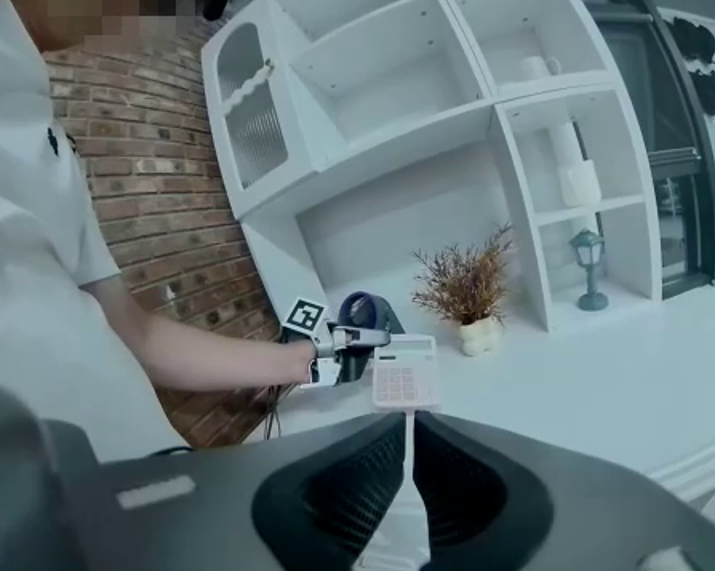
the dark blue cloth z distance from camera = not visible
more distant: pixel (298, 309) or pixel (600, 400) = pixel (298, 309)
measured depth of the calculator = 40 cm
